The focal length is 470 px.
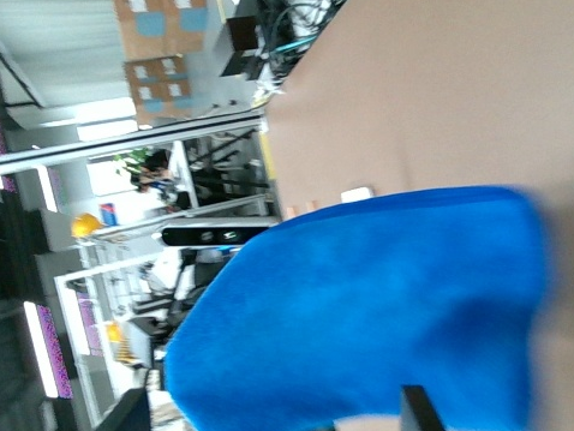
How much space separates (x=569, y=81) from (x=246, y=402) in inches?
15.69

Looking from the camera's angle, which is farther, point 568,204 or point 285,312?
point 568,204

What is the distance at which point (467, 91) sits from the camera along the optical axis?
0.548 meters

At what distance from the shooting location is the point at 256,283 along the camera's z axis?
0.783 ft

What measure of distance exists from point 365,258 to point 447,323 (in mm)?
50

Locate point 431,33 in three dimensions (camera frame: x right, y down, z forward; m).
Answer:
(0.185, -0.233, 0.589)

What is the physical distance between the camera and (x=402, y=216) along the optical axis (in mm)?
234

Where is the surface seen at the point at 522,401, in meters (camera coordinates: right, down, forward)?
(0.106, 0.084, 0.201)

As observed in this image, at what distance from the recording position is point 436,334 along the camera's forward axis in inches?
8.61

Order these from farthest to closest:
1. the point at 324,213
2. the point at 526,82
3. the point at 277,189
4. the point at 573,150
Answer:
the point at 277,189 → the point at 526,82 → the point at 573,150 → the point at 324,213

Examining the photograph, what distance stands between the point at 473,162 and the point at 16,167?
3.679ft

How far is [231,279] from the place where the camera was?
0.792 feet

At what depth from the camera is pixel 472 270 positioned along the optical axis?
0.223m

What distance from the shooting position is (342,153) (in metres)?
0.926

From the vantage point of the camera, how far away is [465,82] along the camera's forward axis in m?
0.549

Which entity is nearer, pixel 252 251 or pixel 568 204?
pixel 252 251

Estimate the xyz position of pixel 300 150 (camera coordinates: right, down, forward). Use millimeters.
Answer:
(35, -161, 1164)

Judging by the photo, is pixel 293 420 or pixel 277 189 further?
pixel 277 189

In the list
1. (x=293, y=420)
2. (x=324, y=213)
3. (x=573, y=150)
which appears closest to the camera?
(x=293, y=420)

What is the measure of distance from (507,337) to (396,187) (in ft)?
1.821

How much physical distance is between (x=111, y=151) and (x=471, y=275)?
3.975ft

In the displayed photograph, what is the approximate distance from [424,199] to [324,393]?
11.0 cm

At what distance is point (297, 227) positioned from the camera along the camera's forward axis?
0.244m
